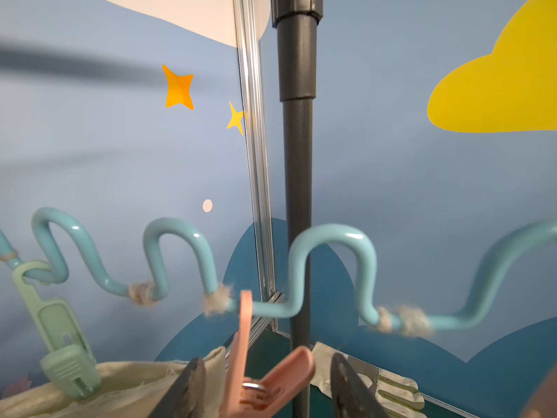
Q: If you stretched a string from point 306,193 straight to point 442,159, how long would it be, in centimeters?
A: 31.6 cm.
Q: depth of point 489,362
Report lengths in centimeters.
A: 45.1 cm.
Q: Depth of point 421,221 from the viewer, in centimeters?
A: 43.1 cm.
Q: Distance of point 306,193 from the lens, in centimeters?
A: 18.8 cm.
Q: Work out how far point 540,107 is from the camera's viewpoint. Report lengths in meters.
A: 0.326 m.
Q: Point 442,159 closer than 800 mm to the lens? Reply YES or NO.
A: YES.
